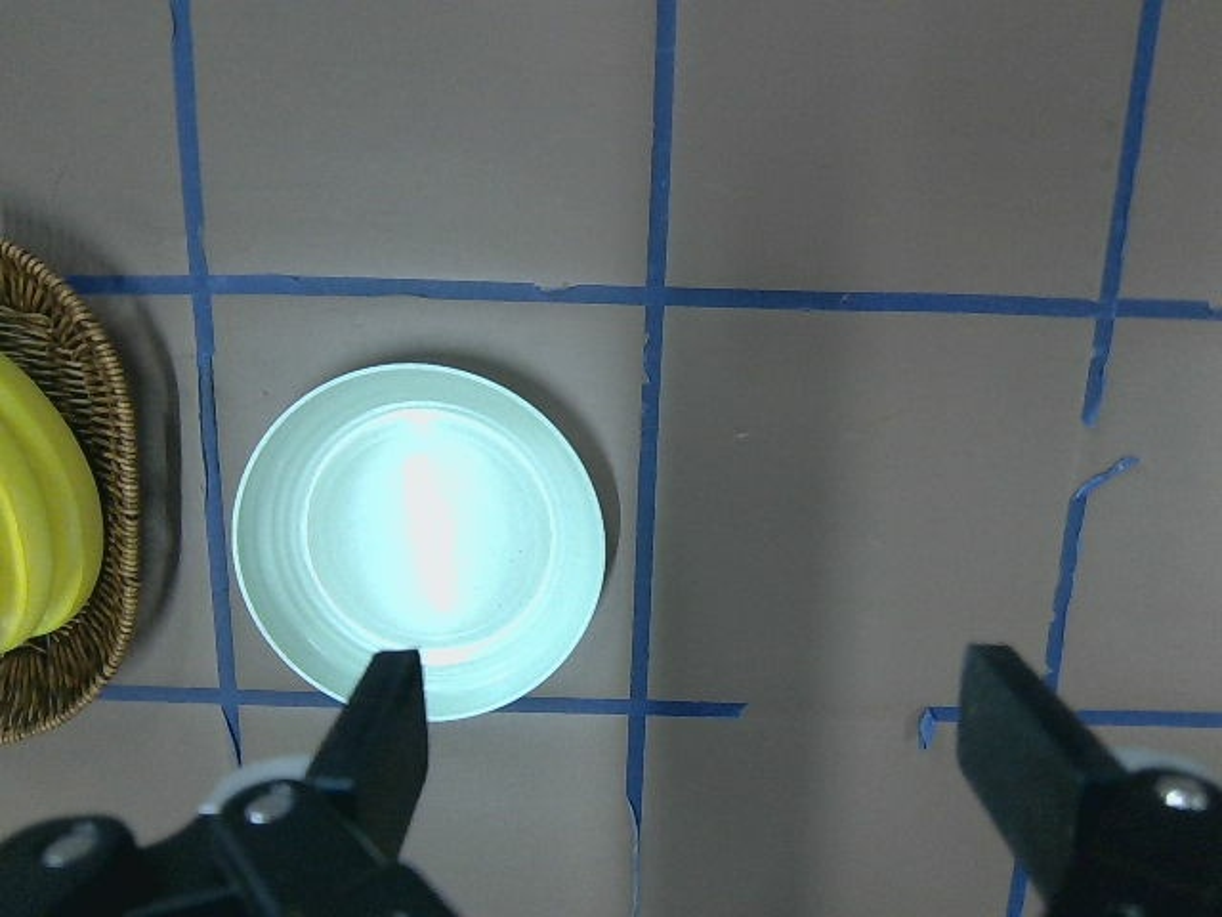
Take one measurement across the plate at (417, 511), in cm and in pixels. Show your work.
Actual span ≈ 19.6 cm
Edge pixels: (238, 499), (602, 578)
Apparent span = √((602 − 238)² + (578 − 499)²) = 372 px
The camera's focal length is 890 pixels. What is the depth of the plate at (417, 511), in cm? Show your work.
Depth = focal length × actual span / apparent span = 890 × 19.6 / 372 = 46.9 cm
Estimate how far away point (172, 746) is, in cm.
52.8
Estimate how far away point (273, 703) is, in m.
0.52
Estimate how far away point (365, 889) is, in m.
0.08
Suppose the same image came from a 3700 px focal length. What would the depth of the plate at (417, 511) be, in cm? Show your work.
Depth = focal length × actual span / apparent span = 3700 × 19.6 / 372 = 194.9 cm
